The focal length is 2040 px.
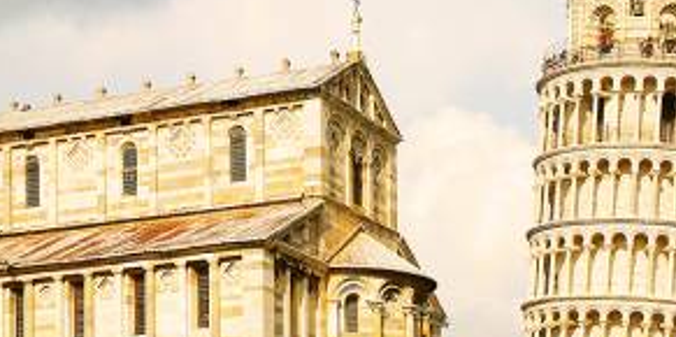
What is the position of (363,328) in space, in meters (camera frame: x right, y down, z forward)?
(0.74, 4.65, 58.90)

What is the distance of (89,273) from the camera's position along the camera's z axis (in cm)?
5721

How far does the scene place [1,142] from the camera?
210ft

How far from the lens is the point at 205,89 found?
62954mm

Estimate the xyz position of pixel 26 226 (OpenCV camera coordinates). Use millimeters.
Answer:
(-9616, 1794, 62853)

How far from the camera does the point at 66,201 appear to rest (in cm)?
6270

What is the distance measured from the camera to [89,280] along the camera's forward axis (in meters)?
57.2

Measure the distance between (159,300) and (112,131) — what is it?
808cm

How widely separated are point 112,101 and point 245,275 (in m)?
11.6

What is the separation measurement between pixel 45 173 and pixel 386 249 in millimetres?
11020

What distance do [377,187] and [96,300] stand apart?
36.4 ft

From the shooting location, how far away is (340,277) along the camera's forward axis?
59.0m

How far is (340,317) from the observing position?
58.9m

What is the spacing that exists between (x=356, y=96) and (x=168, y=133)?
5.91m

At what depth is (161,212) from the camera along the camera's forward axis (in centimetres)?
6115

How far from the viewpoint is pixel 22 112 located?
66182mm

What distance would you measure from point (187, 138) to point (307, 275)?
21.6ft

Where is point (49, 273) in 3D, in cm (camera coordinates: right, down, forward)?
(-819, 297, 5777)
